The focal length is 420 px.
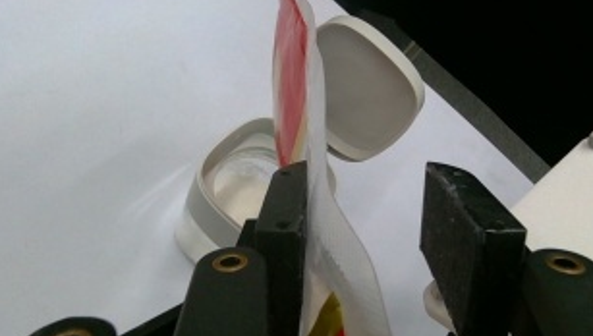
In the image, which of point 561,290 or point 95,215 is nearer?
point 561,290

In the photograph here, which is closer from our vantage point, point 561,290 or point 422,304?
point 561,290

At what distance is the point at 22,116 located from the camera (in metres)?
0.31

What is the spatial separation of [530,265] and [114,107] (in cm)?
33.1

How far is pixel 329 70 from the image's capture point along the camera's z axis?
0.762 feet

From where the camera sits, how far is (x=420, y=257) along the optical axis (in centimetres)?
37.8

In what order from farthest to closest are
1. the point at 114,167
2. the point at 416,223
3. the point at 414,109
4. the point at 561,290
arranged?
the point at 416,223 > the point at 114,167 > the point at 414,109 > the point at 561,290

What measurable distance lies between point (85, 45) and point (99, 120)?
7.0 cm

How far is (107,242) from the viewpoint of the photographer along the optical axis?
0.29 m

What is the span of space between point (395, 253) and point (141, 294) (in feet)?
0.69

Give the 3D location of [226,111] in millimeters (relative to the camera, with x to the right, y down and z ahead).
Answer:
(-60, -49, 375)

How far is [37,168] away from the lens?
30.0cm

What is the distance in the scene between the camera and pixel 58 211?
0.960 ft

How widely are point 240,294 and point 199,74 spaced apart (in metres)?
0.34

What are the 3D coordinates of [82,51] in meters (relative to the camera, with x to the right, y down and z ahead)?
(-0.170, -0.093, 0.353)

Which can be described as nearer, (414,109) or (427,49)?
(414,109)

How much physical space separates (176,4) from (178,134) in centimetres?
13.8

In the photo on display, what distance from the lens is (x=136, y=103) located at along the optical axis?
34.8cm

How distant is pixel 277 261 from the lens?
0.08 meters

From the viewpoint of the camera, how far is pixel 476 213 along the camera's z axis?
3.17 inches

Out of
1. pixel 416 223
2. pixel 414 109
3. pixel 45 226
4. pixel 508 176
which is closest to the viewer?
pixel 414 109

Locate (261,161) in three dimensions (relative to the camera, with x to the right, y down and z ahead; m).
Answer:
(-0.022, -0.004, 0.282)

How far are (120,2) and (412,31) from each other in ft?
3.55
